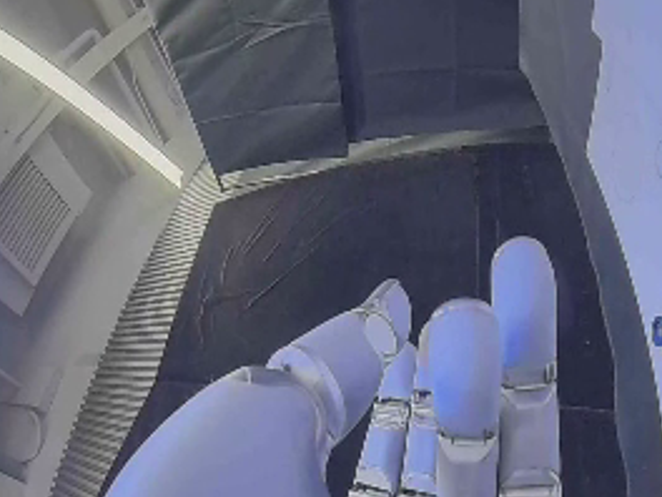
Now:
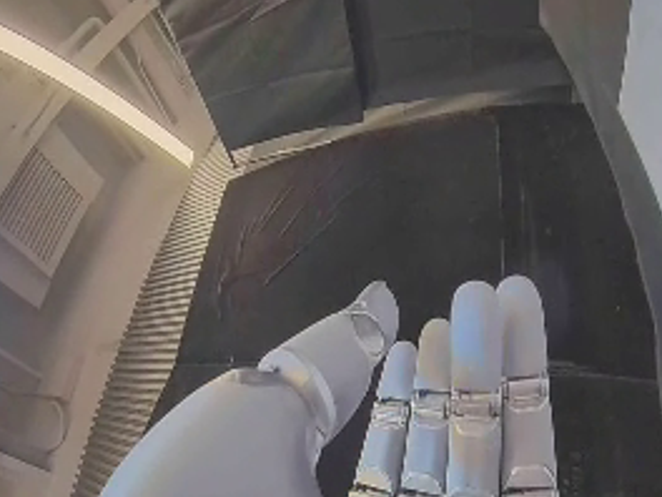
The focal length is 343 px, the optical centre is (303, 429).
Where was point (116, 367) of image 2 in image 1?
[95, 382]
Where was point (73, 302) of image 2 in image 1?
[56, 313]
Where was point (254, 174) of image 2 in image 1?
[240, 199]
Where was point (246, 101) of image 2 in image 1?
[236, 127]
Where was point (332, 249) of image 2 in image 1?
[312, 277]
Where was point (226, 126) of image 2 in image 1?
[216, 150]
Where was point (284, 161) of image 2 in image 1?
[270, 188]
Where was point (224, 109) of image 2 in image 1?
[214, 133]
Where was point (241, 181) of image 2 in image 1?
[228, 205]
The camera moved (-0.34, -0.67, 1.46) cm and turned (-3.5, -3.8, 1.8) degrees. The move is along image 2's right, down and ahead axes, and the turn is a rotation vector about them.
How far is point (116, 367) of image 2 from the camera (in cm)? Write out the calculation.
Match in image 1: (95, 382)
Lens distortion: too large to triangulate
Depth ≈ 152.0 cm
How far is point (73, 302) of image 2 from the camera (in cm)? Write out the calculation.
Match in image 1: (56, 313)
Lens distortion: too large to triangulate
Depth ≈ 167.5 cm
